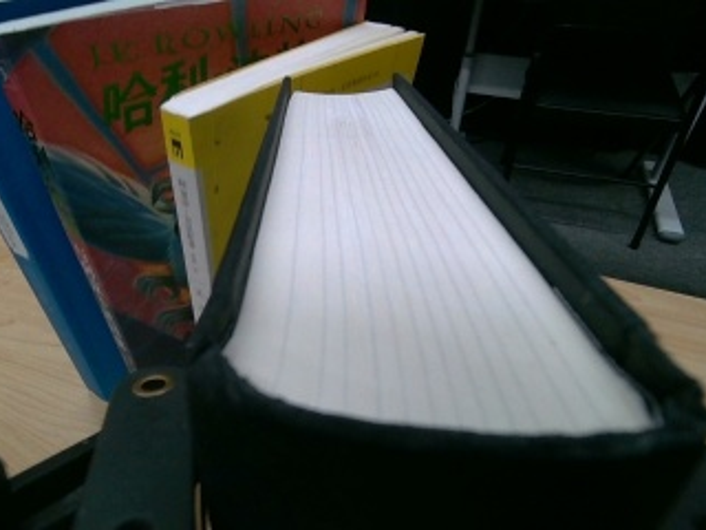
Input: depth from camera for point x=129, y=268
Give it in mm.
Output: around 230 millimetres
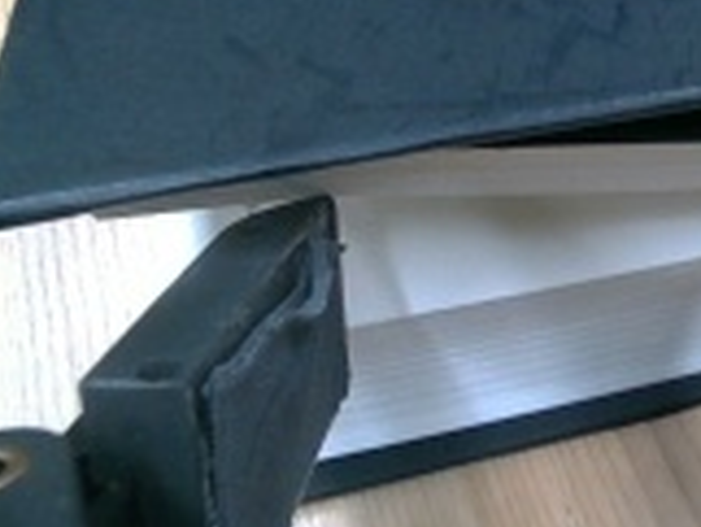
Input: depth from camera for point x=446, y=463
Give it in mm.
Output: around 134 millimetres
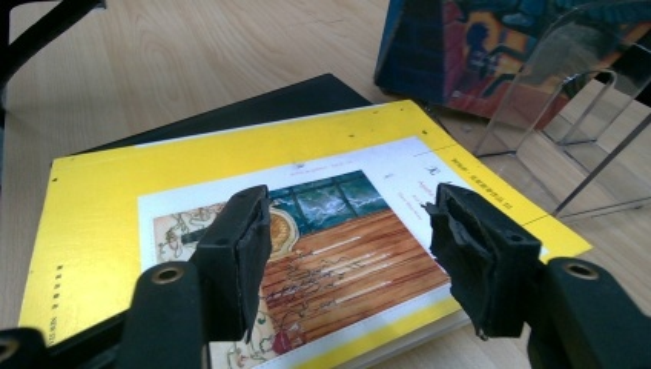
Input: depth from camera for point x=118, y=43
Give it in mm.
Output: around 363 millimetres
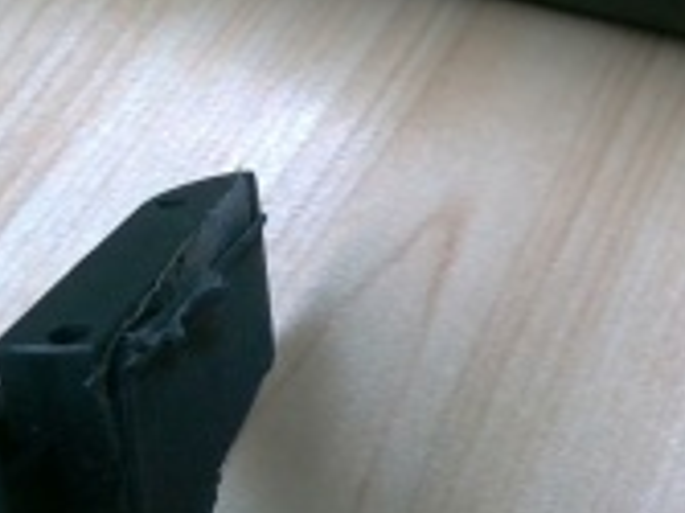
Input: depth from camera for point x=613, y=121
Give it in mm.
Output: around 113 millimetres
